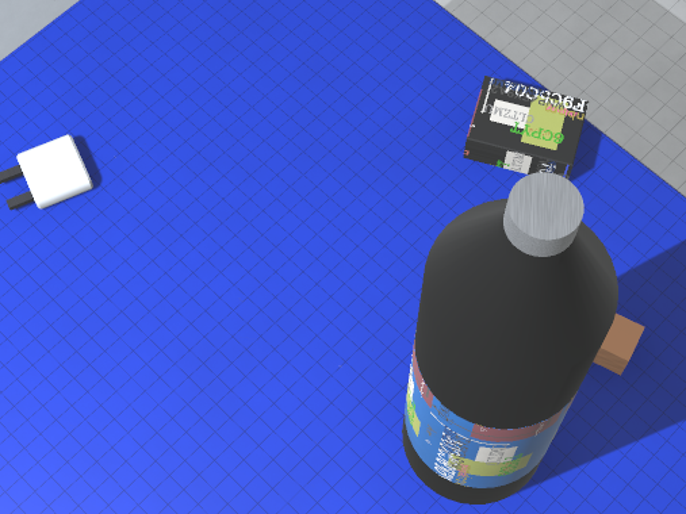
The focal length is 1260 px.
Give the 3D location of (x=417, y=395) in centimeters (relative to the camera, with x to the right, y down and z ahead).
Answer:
(3.9, 7.3, 66.2)

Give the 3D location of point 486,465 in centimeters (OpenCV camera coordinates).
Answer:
(7.7, 11.3, 68.1)

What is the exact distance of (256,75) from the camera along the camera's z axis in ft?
2.92

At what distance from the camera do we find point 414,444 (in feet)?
2.38

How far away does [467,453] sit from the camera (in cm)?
66.8

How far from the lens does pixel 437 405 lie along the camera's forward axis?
0.63m

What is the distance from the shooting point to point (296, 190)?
2.790 ft

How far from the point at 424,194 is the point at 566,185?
351 millimetres

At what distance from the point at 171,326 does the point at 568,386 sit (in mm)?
312

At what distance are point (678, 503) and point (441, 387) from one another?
23.4cm

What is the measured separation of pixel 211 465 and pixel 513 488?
18.3 centimetres

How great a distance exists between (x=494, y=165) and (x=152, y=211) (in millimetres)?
233

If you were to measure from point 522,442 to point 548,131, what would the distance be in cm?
26.5

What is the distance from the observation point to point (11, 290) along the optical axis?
82.0 centimetres

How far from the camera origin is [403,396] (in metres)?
0.79

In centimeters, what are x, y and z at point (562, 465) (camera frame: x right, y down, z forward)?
(13.4, 12.8, 77.1)

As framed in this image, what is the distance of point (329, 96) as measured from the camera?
0.88 metres

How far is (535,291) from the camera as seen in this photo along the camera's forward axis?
520 mm
